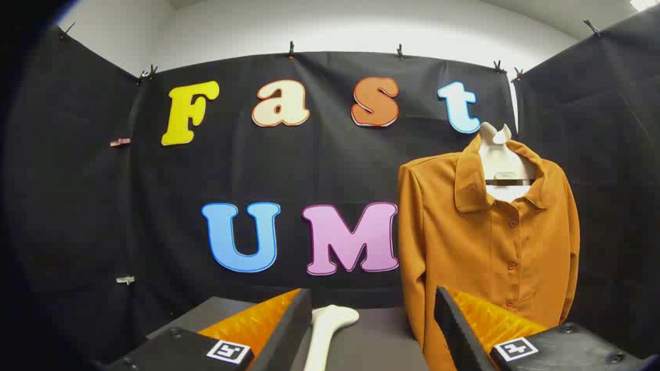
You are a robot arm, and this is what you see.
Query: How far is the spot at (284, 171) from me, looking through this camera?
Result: Approximately 987 millimetres
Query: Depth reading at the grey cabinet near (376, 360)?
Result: Approximately 343 millimetres
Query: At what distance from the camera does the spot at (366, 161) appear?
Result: Approximately 1016 millimetres
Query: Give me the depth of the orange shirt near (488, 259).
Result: Approximately 388 millimetres
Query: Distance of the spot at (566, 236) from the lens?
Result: Approximately 364 millimetres
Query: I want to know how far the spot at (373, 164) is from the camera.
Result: Approximately 1017 millimetres
